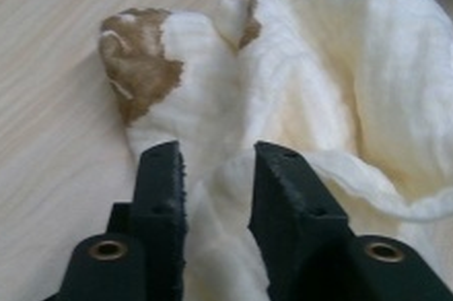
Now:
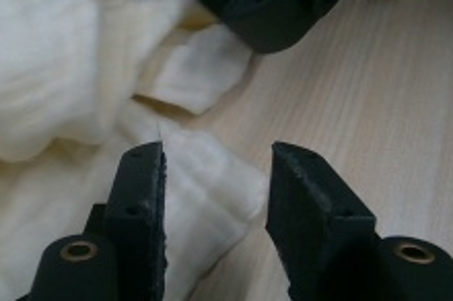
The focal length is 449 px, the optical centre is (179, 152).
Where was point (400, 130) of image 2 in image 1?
out of view
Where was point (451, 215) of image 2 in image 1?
out of view
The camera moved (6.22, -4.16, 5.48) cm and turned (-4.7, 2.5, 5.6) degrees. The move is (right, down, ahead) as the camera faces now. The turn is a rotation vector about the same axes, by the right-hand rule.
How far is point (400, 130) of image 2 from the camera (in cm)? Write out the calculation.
Match in image 1: out of view, so can't triangulate
Estimated depth ≈ 14.8 cm
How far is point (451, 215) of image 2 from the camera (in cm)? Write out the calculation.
Match in image 1: out of view, so can't triangulate
Estimated depth ≈ 13.2 cm
